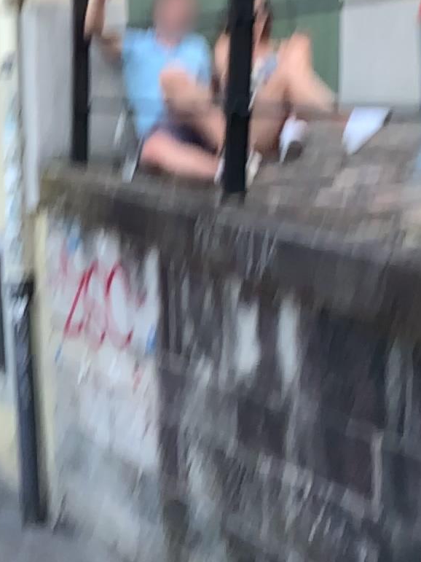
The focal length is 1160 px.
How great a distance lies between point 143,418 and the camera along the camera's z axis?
468 centimetres

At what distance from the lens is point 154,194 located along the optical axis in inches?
172

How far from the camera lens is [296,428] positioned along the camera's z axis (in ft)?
11.6

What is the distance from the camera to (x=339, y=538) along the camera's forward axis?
3318 millimetres

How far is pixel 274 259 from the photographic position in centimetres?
345

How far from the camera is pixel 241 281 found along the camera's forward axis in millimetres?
3695

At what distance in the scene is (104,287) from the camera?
4975mm
